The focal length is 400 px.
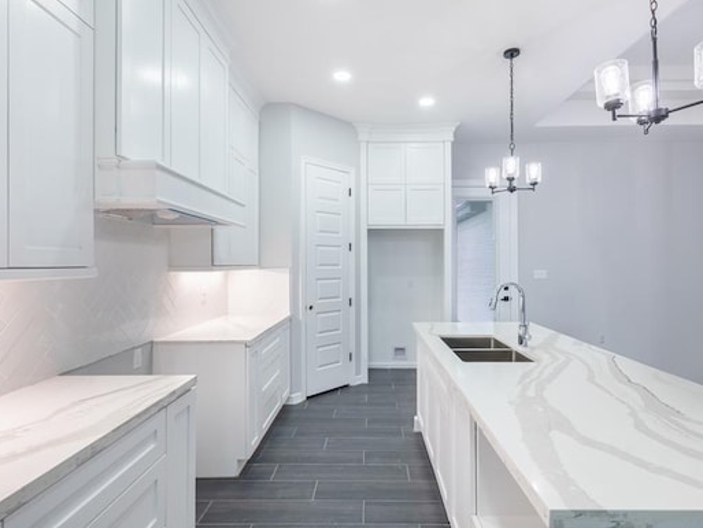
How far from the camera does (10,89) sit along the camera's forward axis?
1.16 meters

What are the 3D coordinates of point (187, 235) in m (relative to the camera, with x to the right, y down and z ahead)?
(-1.15, -0.20, 2.78)

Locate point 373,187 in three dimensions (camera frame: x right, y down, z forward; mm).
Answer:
(255, -892, 4613)

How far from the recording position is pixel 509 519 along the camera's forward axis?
4.71 ft

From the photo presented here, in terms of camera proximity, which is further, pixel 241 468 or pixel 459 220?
pixel 459 220

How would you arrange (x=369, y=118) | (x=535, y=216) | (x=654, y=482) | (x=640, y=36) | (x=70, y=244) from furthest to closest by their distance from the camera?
(x=535, y=216) > (x=369, y=118) > (x=640, y=36) > (x=70, y=244) > (x=654, y=482)

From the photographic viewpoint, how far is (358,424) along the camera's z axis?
3.42m

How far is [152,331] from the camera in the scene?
2.56 m

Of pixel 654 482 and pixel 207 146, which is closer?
pixel 654 482

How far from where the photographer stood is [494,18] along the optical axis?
2613mm

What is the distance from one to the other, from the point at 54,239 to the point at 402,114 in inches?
142

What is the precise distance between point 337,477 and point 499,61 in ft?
10.8

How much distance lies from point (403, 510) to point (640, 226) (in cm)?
484

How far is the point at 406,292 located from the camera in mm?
5213

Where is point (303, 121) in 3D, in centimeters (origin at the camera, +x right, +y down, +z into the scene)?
(-49, -145, 403)

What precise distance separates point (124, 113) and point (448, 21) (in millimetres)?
2129

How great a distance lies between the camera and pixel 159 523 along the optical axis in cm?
149

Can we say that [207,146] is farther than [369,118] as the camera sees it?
No

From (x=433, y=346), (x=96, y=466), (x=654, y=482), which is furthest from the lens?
(x=433, y=346)

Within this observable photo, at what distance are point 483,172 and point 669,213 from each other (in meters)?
2.41

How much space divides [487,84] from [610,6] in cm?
116

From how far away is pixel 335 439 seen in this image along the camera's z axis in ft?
10.2

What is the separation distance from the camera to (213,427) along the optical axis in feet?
8.56
